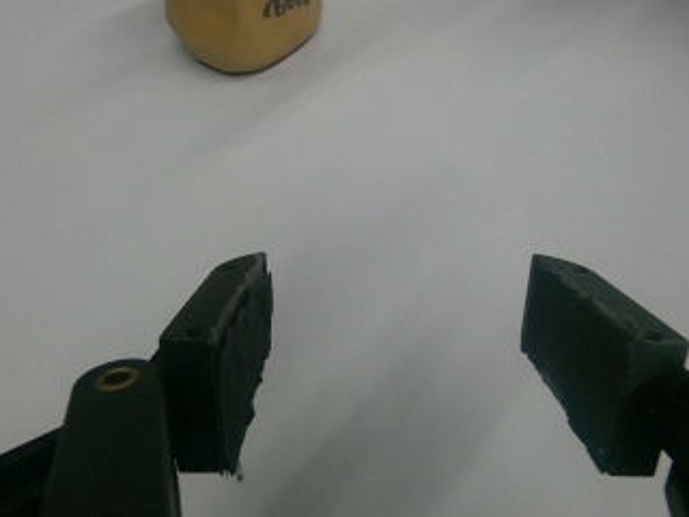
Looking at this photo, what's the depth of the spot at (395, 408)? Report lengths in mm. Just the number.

166

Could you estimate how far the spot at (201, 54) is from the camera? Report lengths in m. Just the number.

0.244

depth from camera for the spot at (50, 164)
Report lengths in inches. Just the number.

8.7

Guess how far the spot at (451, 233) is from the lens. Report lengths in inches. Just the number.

8.0

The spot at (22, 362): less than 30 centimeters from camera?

yes

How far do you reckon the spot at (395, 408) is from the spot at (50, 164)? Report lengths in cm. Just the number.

19.2

